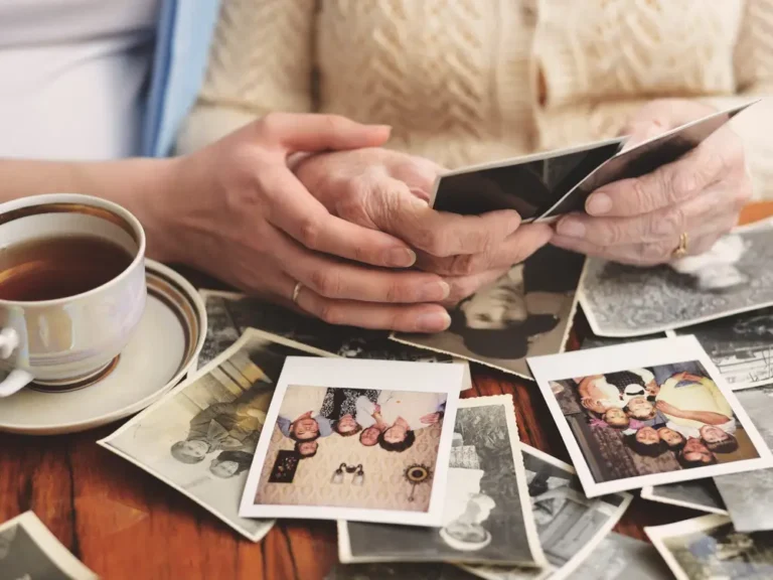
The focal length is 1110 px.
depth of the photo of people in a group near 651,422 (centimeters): 51.7
